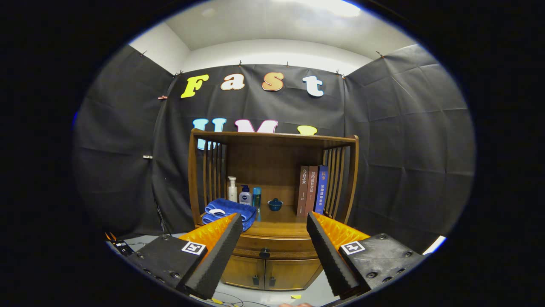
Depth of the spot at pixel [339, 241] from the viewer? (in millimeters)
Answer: Around 75 mm.
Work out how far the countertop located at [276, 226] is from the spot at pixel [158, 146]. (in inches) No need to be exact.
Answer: I get 52 in.
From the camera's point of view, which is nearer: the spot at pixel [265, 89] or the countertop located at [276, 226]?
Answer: The countertop located at [276, 226] is in front.
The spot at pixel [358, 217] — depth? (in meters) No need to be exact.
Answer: Roughly 0.87 m.
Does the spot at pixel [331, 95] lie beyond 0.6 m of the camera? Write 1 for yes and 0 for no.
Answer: 1
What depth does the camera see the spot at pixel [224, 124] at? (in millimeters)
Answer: Depth: 1089 mm.
